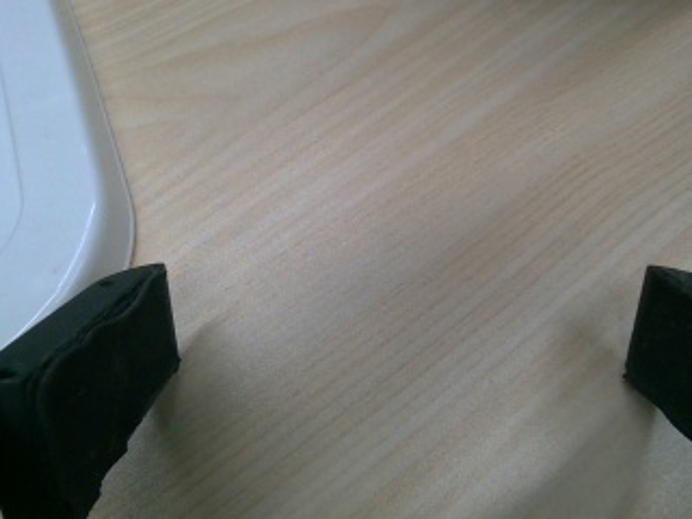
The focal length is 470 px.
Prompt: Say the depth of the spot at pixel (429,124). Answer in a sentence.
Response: The camera sees the spot at pixel (429,124) at a depth of 5.0 inches.

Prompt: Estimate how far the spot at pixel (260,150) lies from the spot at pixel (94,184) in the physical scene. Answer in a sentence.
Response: The spot at pixel (94,184) and the spot at pixel (260,150) are 1.6 inches apart.

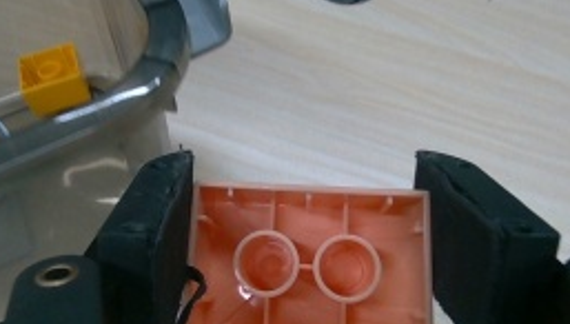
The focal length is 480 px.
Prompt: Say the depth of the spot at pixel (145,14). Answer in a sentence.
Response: The camera sees the spot at pixel (145,14) at a depth of 5.4 inches.

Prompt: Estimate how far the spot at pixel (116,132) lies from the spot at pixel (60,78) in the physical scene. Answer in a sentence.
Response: The spot at pixel (60,78) and the spot at pixel (116,132) are 6.3 inches apart.

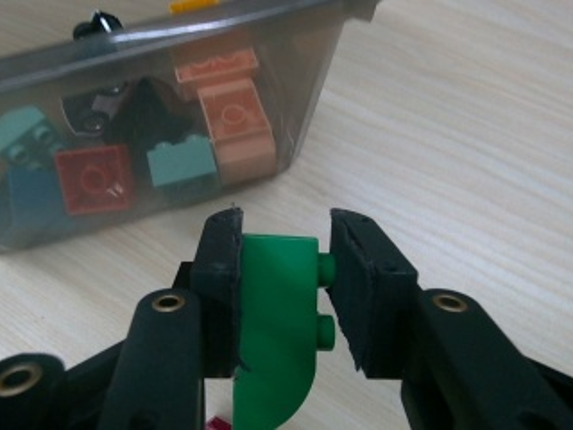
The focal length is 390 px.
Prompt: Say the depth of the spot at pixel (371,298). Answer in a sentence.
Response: The camera sees the spot at pixel (371,298) at a depth of 3.0 inches.

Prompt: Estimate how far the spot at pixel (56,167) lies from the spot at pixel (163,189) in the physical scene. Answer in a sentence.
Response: The spot at pixel (163,189) and the spot at pixel (56,167) are 2.3 inches apart.

